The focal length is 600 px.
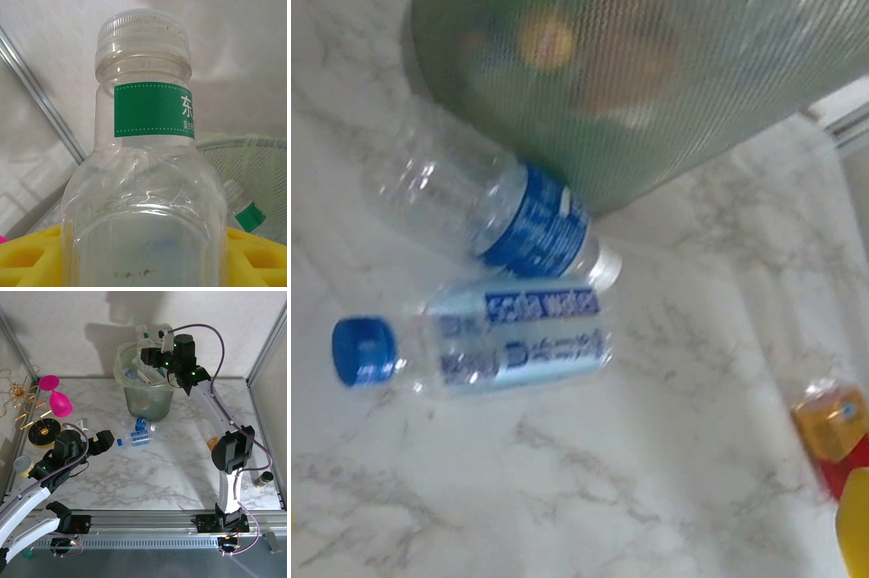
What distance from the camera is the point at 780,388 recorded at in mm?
546

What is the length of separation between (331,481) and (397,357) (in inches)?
2.62

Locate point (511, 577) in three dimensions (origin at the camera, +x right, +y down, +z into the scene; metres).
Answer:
(-0.036, 0.153, 0.311)

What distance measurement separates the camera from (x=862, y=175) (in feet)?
2.90

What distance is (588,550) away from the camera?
349mm

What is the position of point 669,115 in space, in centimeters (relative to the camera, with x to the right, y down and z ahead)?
(4.9, -9.5, 33.2)

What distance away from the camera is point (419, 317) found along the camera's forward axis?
1.084 ft

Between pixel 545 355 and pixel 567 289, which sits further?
pixel 567 289

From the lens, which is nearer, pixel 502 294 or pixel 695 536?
pixel 502 294

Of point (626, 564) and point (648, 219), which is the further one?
point (648, 219)

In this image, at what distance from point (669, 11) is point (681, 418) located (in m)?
0.28

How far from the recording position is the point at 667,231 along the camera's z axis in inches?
20.23

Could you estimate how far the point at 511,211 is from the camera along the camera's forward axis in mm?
327

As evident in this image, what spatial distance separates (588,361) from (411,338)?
0.321ft

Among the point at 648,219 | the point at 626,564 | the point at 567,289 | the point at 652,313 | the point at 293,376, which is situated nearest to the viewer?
the point at 293,376

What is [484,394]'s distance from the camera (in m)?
0.34

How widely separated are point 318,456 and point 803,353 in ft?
1.55

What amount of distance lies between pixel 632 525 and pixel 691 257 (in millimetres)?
240

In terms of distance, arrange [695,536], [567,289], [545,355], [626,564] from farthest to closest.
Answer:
[695,536]
[626,564]
[567,289]
[545,355]

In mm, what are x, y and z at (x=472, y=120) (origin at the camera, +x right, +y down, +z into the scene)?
(-65, -101, 360)

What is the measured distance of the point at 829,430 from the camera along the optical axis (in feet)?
1.67

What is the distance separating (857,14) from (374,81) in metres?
0.27

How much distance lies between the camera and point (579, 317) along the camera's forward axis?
0.33 metres
